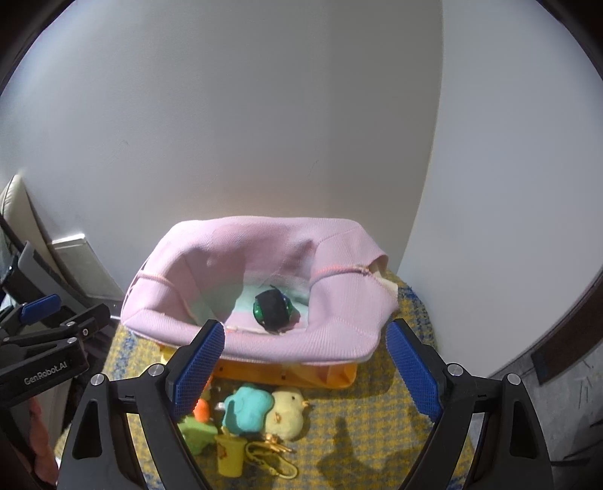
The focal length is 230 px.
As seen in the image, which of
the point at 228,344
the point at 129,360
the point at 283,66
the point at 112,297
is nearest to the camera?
the point at 228,344

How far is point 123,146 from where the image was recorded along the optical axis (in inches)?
11.74

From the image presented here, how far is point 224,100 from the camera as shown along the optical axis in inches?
11.14

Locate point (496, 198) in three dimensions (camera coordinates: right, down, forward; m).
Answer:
(0.226, -0.070, 0.192)

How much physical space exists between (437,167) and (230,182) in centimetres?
35.3

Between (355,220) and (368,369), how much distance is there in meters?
0.283

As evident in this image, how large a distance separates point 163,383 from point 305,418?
10.43 inches

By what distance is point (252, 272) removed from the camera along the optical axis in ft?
1.138

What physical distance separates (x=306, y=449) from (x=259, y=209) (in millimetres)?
403

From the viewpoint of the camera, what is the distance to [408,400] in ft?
0.854

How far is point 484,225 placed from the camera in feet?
0.721

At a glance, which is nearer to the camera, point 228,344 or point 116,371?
point 228,344

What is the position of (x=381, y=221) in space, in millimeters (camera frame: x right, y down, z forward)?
(166, -78, 459)

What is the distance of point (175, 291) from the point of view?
0.938ft

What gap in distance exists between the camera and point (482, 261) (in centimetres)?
22.8

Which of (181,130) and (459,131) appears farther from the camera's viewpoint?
(181,130)

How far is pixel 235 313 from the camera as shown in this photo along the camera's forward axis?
384mm

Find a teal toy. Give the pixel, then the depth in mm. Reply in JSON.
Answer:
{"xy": [246, 410], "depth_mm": 230}

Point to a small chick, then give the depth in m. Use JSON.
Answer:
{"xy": [288, 413], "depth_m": 0.235}

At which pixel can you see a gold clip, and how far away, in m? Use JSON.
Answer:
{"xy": [272, 452], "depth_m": 0.221}
